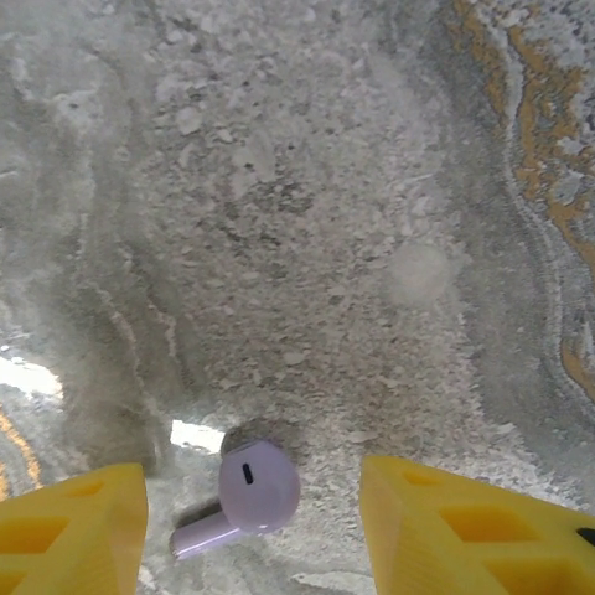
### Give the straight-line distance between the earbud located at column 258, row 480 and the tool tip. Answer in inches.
0.1

